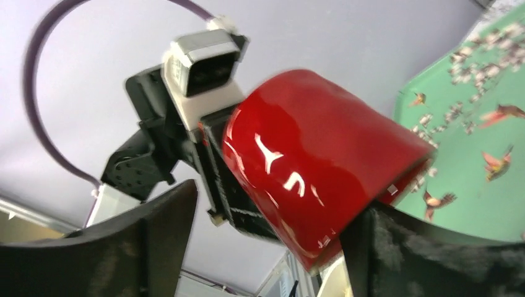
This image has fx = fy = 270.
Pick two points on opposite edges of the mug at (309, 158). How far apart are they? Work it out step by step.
True span ≈ 7.1 cm
Opposite edges: (257, 206), (367, 106)
Span in pixels = √((367 − 257)² + (206 − 106)²) = 149 px
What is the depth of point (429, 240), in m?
0.065
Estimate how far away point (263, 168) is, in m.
0.123
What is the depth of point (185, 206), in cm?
12.8
